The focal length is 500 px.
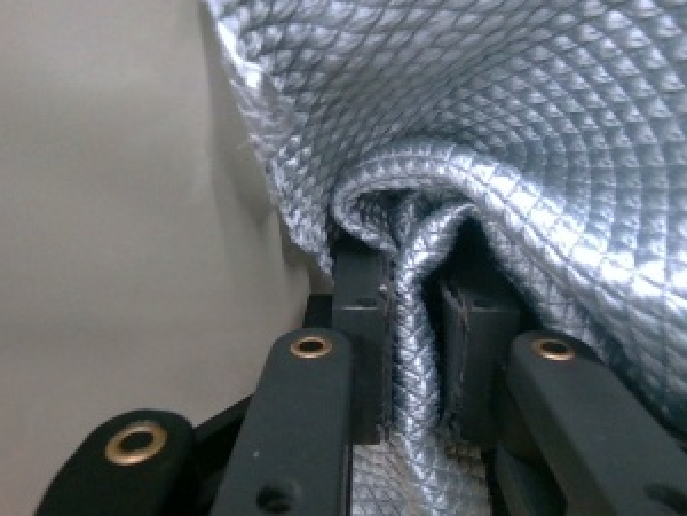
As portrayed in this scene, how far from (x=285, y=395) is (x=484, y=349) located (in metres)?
0.034

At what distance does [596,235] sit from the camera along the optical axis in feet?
0.244

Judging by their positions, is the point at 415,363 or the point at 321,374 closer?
the point at 321,374

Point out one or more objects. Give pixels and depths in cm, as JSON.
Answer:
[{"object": "grey-blue quilted cloth", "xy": [587, 152], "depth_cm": 7.7}]

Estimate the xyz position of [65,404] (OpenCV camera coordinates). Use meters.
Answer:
(-0.084, 0.044, 0.153)

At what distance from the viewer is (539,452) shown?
66 millimetres

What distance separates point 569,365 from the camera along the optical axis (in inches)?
2.62

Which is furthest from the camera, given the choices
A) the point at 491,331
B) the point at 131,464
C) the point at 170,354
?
the point at 170,354

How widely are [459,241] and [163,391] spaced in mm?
109

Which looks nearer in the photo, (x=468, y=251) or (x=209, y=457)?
(x=209, y=457)

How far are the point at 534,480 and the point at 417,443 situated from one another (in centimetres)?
2.3

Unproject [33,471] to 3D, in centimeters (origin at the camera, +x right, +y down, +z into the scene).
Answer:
(-9.4, 6.5, 15.4)

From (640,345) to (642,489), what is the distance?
0.030 m

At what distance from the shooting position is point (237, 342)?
16.0 cm

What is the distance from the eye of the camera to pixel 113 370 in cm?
15.4

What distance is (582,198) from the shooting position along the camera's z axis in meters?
0.078

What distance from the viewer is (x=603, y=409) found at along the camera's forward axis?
0.058 metres

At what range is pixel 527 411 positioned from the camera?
65 millimetres
